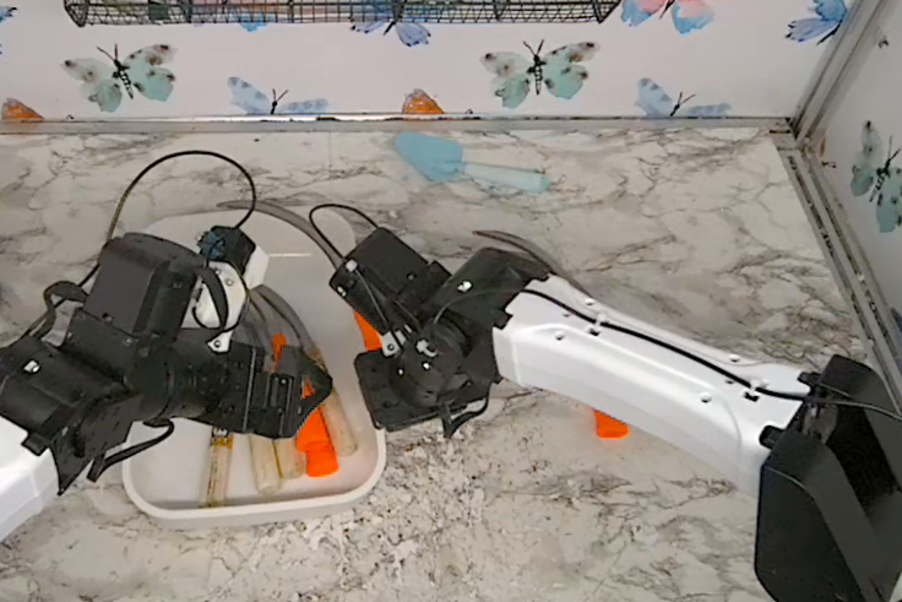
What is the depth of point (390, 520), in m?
0.90
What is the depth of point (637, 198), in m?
1.16
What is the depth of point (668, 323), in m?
1.04
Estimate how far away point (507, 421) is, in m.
0.96
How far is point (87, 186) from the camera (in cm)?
117.8
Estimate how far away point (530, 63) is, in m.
1.22
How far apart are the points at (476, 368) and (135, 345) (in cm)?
22.5
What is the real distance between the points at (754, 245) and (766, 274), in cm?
4.2
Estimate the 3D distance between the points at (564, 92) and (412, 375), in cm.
65.8
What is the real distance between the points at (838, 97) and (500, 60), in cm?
44.1
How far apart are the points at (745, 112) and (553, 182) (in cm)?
31.8
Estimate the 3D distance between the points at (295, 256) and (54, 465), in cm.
26.9
